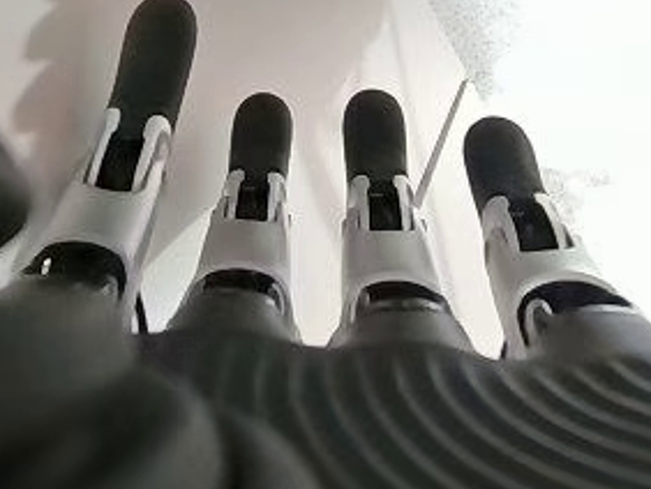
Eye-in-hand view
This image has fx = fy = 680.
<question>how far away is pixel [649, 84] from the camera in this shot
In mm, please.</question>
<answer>around 554 millimeters</answer>
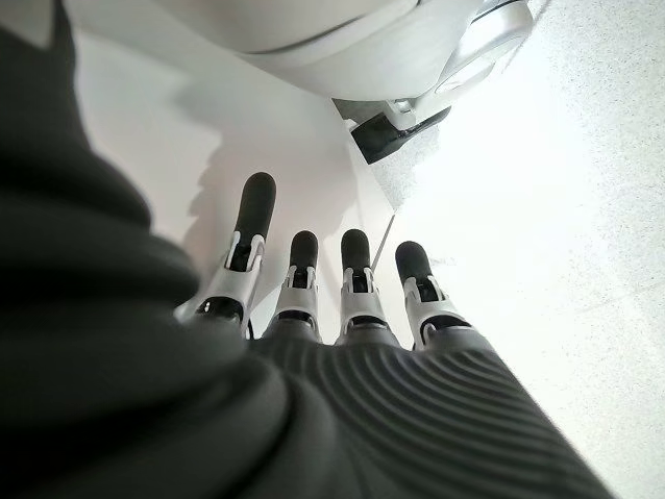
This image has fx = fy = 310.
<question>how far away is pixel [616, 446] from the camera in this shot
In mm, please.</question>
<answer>around 584 millimeters</answer>
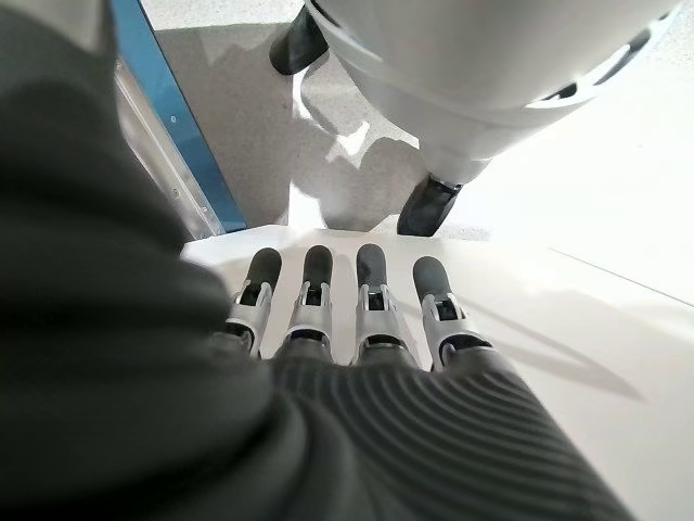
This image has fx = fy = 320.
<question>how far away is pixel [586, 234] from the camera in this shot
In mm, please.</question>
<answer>around 547 millimeters</answer>
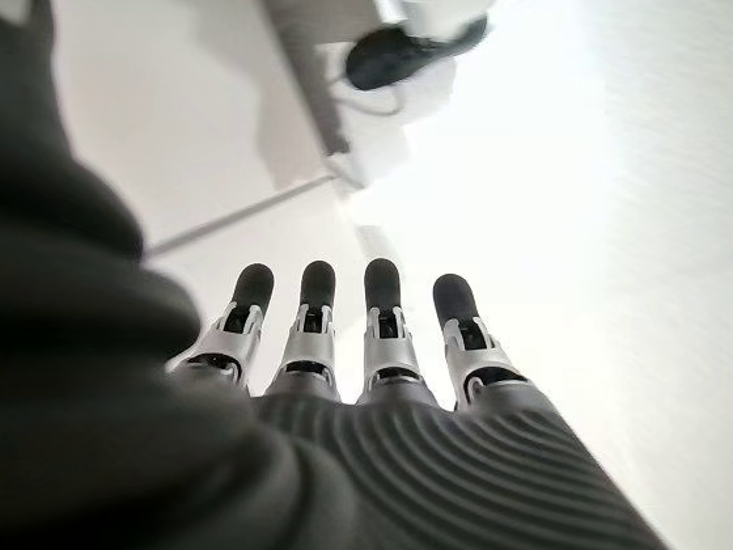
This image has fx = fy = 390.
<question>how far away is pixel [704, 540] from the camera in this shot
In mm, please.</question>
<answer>around 654 millimeters</answer>
